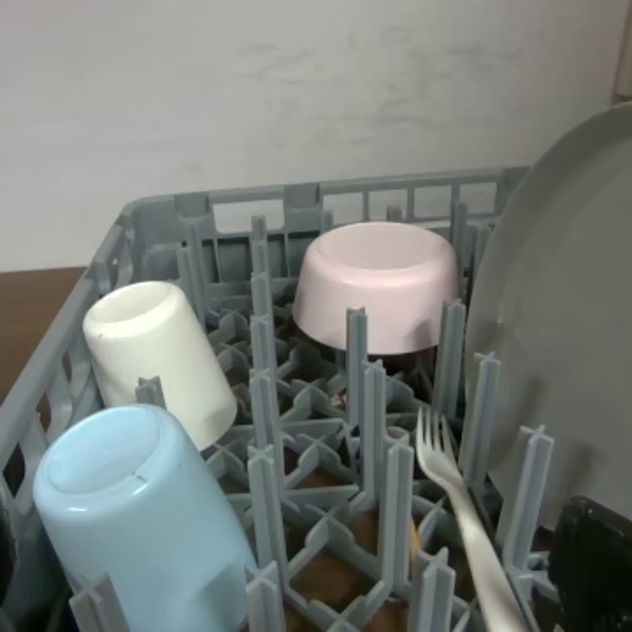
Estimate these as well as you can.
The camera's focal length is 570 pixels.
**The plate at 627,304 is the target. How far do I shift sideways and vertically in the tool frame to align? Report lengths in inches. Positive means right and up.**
[+5.8, -1.0]

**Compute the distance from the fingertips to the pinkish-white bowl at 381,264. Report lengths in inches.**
10.8

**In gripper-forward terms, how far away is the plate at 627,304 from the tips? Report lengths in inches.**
6.0

